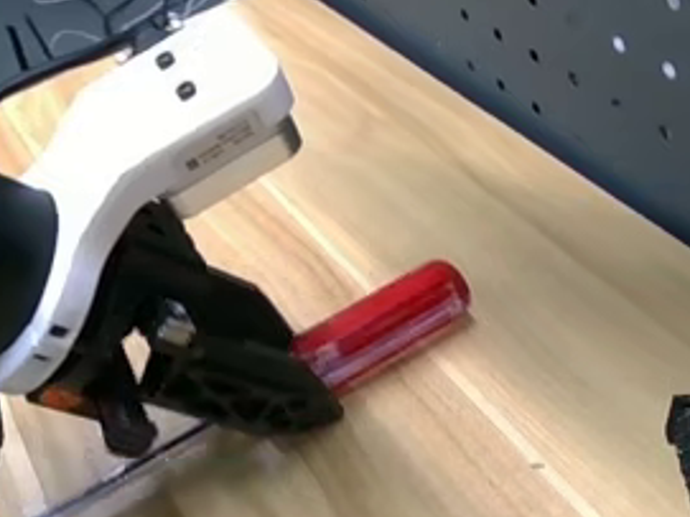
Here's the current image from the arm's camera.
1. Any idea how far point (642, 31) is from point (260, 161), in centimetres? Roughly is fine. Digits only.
15
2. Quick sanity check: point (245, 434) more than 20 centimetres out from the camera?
yep
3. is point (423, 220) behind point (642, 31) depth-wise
yep
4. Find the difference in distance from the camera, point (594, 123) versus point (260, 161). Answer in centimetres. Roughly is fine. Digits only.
13
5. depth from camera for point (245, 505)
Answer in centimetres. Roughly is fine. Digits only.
31
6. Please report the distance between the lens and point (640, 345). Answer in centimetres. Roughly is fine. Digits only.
34
